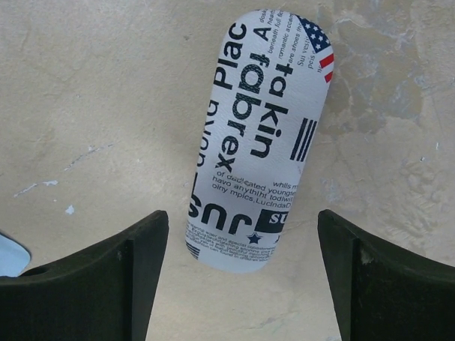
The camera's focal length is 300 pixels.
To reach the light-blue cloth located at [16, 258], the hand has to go left.
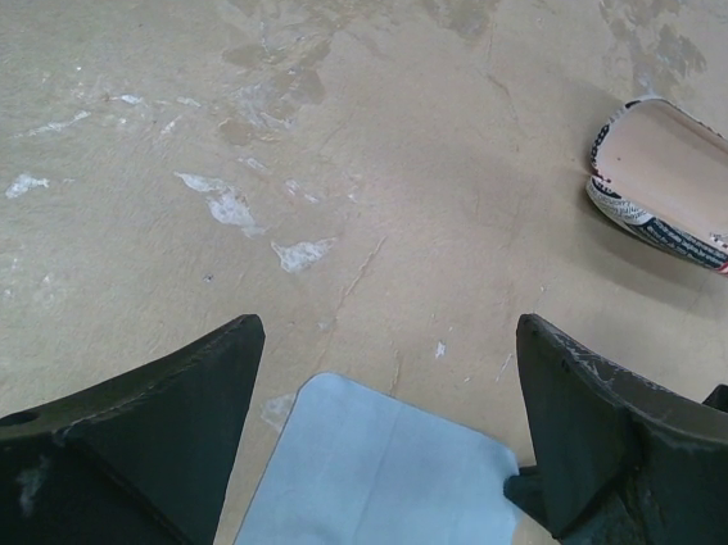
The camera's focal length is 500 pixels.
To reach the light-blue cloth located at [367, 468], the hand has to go left.
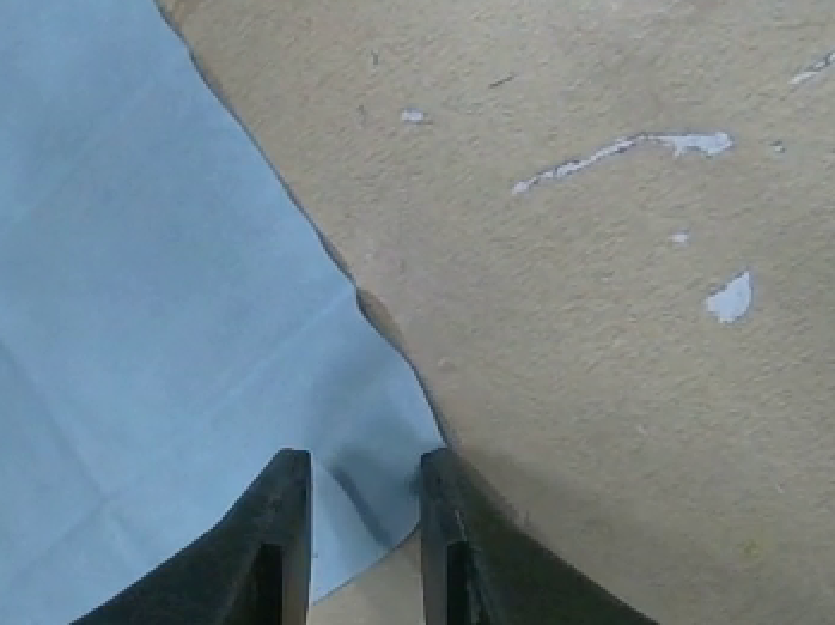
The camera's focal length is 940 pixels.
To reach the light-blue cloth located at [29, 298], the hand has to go left.
